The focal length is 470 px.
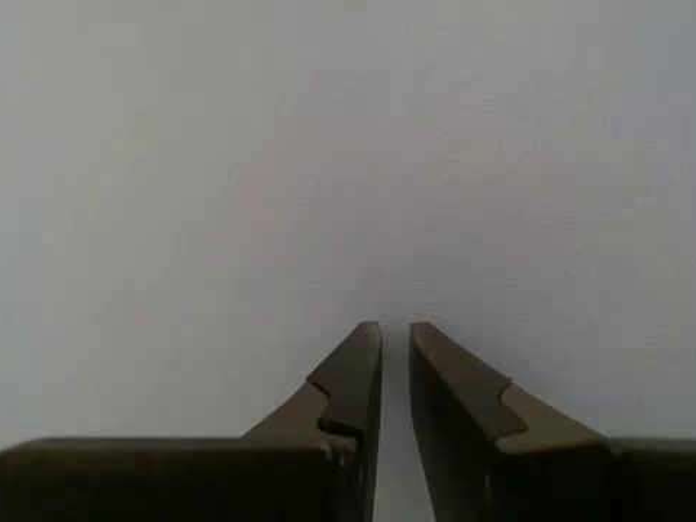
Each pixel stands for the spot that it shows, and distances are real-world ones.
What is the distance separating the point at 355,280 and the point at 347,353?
0.121 feet

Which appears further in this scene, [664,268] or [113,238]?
[113,238]

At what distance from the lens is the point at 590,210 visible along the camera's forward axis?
0.105 m

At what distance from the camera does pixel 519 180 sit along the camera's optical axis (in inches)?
4.32

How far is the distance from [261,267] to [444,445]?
71 millimetres

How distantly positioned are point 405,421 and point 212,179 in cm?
8.4

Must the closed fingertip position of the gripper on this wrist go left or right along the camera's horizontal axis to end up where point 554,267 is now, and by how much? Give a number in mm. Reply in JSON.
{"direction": "right", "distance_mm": 37}

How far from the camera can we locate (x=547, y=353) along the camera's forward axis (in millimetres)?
106

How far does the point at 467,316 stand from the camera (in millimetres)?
112

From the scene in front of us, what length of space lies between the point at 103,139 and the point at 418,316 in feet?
0.366

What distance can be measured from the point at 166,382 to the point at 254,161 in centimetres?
6.8

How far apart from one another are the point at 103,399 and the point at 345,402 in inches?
4.23

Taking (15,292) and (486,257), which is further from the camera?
(15,292)

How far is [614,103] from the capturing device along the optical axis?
0.344 feet

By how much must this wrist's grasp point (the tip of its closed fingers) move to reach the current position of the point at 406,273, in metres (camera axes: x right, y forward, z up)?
(0.004, 0.007, 0.016)

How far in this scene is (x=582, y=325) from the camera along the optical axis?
0.104m

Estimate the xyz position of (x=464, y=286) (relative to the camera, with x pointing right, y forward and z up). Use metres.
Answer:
(0.028, 0.112, -0.006)

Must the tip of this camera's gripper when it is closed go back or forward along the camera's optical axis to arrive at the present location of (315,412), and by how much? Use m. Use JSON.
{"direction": "back", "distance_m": 0.045}

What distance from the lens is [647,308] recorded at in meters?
0.101

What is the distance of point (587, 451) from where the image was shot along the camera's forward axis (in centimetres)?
3.9

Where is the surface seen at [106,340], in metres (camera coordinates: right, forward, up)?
(-0.074, 0.143, -0.024)

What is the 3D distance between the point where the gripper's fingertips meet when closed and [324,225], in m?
0.036

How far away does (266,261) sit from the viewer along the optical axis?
0.128m

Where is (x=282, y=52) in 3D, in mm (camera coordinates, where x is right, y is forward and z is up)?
(-18, 129, 58)
